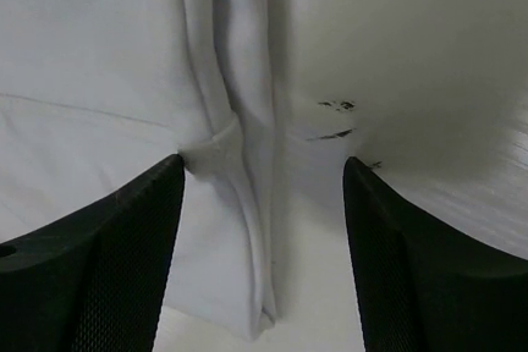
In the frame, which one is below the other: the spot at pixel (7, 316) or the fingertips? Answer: the spot at pixel (7, 316)
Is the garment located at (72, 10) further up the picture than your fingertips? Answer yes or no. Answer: yes
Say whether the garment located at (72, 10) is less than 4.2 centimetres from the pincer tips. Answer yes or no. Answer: no
